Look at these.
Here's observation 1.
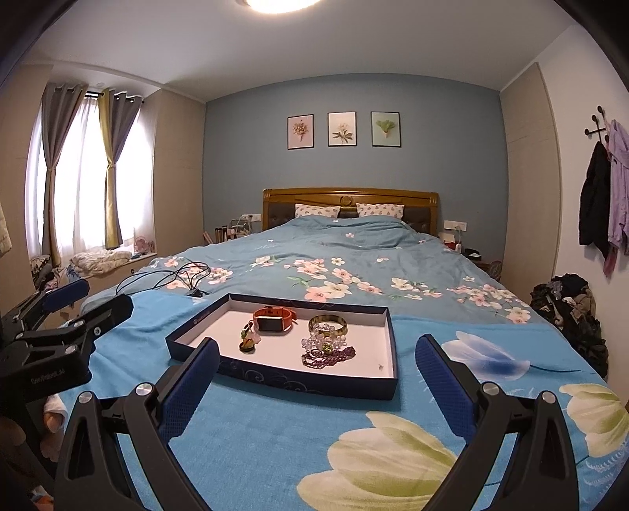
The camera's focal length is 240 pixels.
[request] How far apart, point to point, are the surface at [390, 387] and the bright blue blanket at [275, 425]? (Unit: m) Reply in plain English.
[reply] About 0.12 metres apart.
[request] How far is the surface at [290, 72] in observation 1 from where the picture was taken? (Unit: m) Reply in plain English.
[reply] Maybe 1.93 metres.
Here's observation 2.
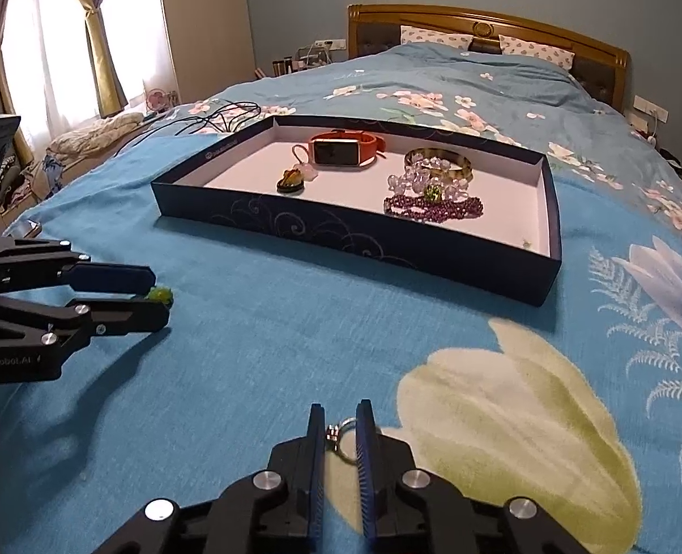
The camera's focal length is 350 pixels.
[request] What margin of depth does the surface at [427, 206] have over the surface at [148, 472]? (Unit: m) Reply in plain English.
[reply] It's 0.13 metres farther away.
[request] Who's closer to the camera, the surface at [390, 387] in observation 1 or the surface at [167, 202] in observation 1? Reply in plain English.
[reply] The surface at [390, 387] in observation 1 is nearer the lens.
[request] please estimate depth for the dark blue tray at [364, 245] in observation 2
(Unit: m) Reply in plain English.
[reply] About 0.20 metres.
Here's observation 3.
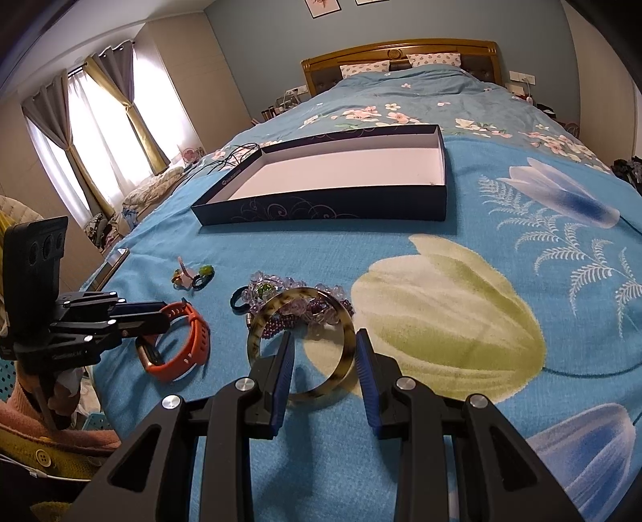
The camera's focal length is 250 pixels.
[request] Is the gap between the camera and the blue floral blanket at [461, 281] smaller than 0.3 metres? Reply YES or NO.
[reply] YES
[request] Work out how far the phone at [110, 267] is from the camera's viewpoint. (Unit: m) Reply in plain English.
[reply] 0.33 metres.
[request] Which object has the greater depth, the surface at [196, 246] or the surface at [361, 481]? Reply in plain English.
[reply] The surface at [196, 246].
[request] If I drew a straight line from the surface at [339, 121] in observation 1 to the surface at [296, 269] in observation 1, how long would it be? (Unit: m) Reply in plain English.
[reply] About 2.06 metres apart.
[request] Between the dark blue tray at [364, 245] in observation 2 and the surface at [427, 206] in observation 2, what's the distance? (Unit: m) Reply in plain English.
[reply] approx 0.07 metres
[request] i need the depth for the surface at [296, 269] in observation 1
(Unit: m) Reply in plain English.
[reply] About 0.80 metres from the camera.
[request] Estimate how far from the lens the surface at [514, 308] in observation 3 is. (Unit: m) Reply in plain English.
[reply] Somewhere near 0.11 metres.
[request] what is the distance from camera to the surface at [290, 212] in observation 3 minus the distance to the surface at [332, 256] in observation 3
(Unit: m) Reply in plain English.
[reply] About 0.04 metres further away.
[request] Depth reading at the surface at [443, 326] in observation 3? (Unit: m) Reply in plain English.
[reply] The depth is 0.12 metres.
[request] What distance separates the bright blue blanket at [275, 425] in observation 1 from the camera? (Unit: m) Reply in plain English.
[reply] Roughly 0.19 metres from the viewpoint.
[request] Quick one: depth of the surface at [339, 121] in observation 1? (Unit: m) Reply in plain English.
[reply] That's 2.13 metres.
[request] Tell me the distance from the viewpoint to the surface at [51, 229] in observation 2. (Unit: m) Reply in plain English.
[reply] 0.29 metres from the camera.
